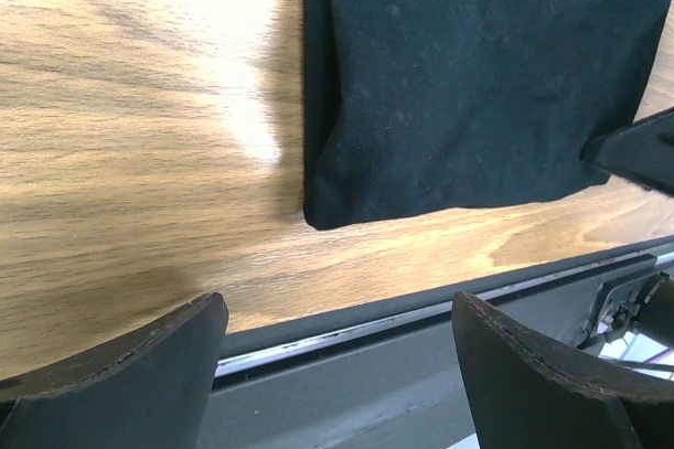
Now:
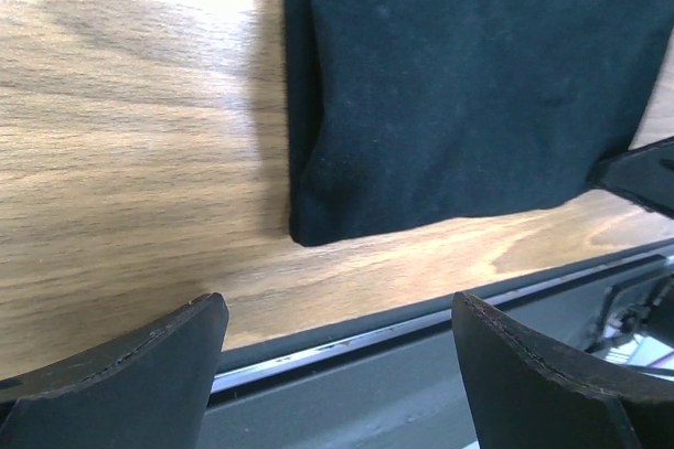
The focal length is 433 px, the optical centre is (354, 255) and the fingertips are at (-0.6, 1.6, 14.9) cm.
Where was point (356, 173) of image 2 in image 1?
[369, 159]
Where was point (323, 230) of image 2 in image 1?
[336, 213]
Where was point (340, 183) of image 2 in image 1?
[353, 168]
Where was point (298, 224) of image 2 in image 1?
[312, 208]
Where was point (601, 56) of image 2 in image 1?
[592, 57]
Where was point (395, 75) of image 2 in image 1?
[405, 68]
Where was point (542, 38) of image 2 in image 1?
[537, 39]
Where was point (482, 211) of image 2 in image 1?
[482, 201]
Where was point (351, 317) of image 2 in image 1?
[357, 303]
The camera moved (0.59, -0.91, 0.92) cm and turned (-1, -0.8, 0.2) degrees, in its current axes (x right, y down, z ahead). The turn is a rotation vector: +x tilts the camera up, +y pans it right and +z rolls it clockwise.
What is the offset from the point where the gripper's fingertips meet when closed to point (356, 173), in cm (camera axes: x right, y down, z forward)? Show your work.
In image 1: (369, 159)
Lens distortion: small
With the camera's turn undone = (369, 159) rotated by (1, 0.8, -0.2) degrees = (375, 151)
Shift in y = 151 - 173 = -22 px
Pixels from centre = 151 - 255 = -104 px
Depth = (focal length * move down - pixels from centre * move ahead) / shift = (433 * (-0.91) - (-104) * 0.92) / (-22) = (-394.03 - (-95.68)) / (-22) = -298.35 / (-22) = 13.6 cm
Right of the camera = (x - centre x) * depth / focal length = (356 - 354) * 13.6 / 433 = 0.1 cm
Down from the camera = (y - centre y) * depth / focal length = (173 - 255) * 13.6 / 433 = -2.6 cm
From the fingertips = (right, down, depth) - fingertips = (0.1, -2.6, 13.6) - (-0.6, 1.6, 14.9) = (0.7, -4.2, -1.3) cm
Is that point where the fingertips would close? no
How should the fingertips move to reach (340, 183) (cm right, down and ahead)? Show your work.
In image 1: (353, 168)
Lens distortion: small
With the camera's turn undone = (353, 168) rotated by (1, 0.8, -0.2) degrees = (359, 160)
Shift in y = 160 - 183 = -23 px
Pixels from centre = 160 - 255 = -95 px
Depth = (focal length * move down - pixels from centre * move ahead) / shift = (433 * (-0.91) - (-95) * 0.92) / (-23) = (-394.03 - (-87.4)) / (-23) = -306.63 / (-23) = 13.3 cm
Right of the camera = (x - centre x) * depth / focal length = (340 - 354) * 13.3 / 433 = -0.4 cm
Down from the camera = (y - centre y) * depth / focal length = (183 - 255) * 13.3 / 433 = -2.2 cm
From the fingertips = (right, down, depth) - fingertips = (-0.4, -2.2, 13.3) - (-0.6, 1.6, 14.9) = (0.2, -3.8, -1.6) cm
Is that point where the fingertips would close? no
